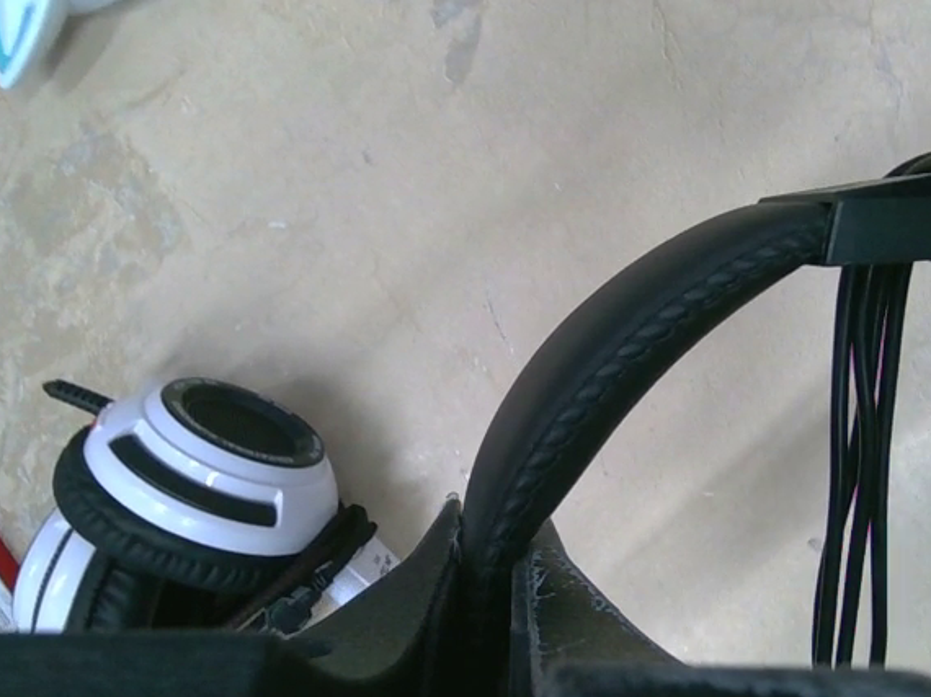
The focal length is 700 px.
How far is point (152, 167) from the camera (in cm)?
33.9
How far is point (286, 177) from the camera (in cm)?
33.3
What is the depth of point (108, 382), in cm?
34.5
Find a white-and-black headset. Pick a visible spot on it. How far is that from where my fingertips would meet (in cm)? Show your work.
Where the fingertips would meet: at (504, 517), depth ≈ 14.8 cm
White-and-black headset: at (196, 488), depth ≈ 24.5 cm
Ahead = object depth − fingertip depth = 24.5 − 14.8 = 9.7 cm
Right of the fingertips ≈ -11.3 cm
Down from the fingertips ≈ 0.7 cm
Straight-line distance = √(ahead² + right² + down²) = √(9.7² + (-11.3)² + 0.7²) = 14.9 cm
